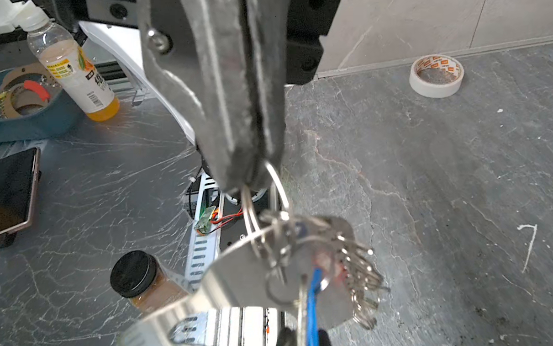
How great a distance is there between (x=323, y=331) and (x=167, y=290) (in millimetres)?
303

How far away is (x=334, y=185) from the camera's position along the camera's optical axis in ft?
1.53

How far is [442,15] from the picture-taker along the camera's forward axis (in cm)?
59.8

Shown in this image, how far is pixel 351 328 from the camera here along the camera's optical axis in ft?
1.15

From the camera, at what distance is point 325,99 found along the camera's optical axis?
22.85 inches

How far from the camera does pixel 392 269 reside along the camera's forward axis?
1.239ft

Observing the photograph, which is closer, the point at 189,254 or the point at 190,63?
the point at 190,63

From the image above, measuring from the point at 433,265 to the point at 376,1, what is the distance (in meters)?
0.48

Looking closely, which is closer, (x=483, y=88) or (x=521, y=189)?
(x=521, y=189)

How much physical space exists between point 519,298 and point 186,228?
1.443 feet

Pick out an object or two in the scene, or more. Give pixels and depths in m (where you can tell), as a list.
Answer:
- keyring [229, 282]
- blue-tagged key [312, 339]: 0.078 m

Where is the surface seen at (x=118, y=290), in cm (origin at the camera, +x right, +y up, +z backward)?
(-15.3, -10.9, -32.3)

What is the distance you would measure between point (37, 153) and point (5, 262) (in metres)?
0.19

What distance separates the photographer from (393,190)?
44.0 cm

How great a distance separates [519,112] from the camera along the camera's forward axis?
471mm

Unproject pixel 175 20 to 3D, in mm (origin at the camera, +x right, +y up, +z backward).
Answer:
(-30, 44, -97)

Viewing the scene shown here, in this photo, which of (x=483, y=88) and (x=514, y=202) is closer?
(x=514, y=202)

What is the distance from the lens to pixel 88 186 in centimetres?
56.5
